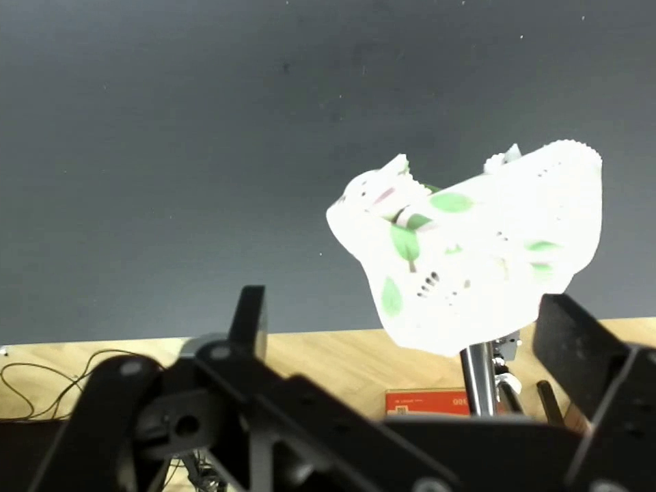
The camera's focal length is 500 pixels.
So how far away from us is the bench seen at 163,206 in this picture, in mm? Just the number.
527

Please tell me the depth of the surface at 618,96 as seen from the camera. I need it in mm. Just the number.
438

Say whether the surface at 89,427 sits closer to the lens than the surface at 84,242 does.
yes

